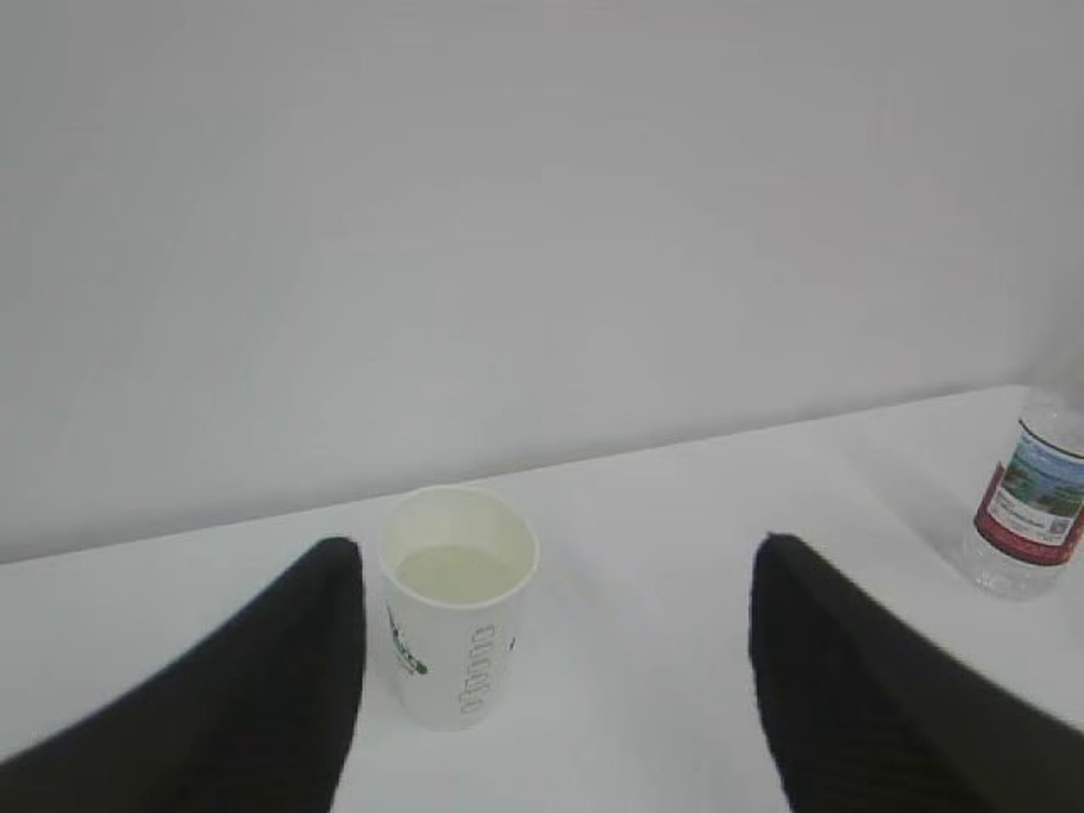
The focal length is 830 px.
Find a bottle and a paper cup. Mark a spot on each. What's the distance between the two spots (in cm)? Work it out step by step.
Bottle: pixel (1025, 532), depth ≈ 55.1 cm
Paper cup: pixel (453, 644), depth ≈ 40.6 cm
Gap across the image ≈ 36.1 cm
Depth gap = 55.1 - 40.6 = 14.5 cm
Straight-line distance = √(gap across the image² + depth gap²) = √(36.1² + 14.5²) = 38.9 cm
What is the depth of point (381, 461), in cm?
63.5
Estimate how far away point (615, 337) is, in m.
0.642
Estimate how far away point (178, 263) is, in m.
0.499
